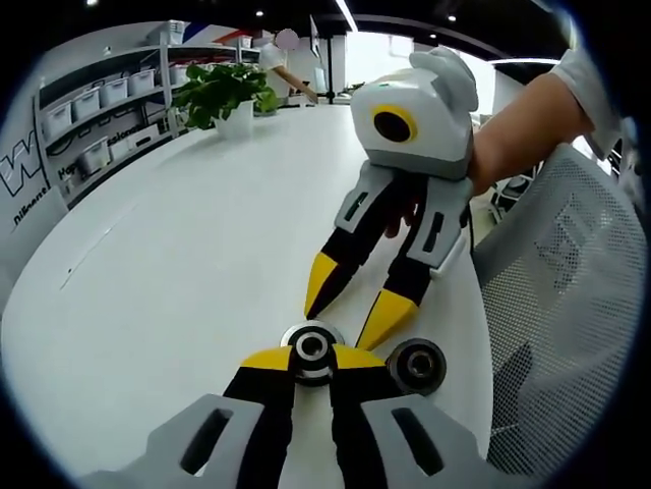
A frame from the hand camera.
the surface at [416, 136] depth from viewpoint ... 100 mm
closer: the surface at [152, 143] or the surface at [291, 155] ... The surface at [291, 155]
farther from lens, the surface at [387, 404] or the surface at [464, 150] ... The surface at [464, 150]
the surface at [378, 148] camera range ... 128 mm
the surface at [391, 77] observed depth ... 94 mm
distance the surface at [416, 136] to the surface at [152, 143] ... 2441 mm
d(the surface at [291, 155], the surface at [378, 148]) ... 352 mm
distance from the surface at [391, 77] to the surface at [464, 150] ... 61 mm
